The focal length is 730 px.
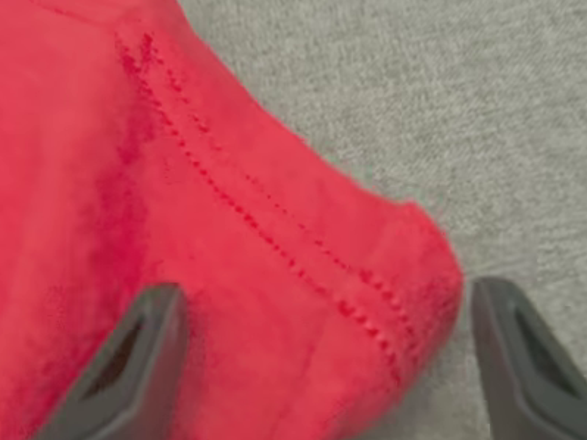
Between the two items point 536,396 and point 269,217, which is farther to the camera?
point 269,217

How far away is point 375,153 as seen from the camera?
132 millimetres

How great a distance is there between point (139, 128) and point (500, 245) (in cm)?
6.8

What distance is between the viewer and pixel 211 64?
145 mm

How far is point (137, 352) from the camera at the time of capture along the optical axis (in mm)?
93

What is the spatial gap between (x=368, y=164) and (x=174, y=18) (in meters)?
0.052

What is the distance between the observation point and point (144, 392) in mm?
87

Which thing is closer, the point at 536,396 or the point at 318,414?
the point at 536,396

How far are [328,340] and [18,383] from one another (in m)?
0.047

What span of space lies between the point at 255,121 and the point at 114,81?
0.090ft

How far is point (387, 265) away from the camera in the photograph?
0.114m

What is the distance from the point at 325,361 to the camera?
108 millimetres

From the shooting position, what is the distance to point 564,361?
8.8 centimetres

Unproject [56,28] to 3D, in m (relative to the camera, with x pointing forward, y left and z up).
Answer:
(0.149, 0.048, 0.039)

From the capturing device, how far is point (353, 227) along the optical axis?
0.120 meters

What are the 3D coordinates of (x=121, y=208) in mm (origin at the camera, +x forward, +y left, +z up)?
(126, 30, 2)

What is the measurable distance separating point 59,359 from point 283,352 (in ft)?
0.113

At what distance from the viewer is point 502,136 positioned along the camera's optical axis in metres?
0.129

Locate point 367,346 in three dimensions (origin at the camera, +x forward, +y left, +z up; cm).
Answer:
(10.8, -1.1, -1.9)

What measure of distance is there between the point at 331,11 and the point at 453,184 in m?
0.051
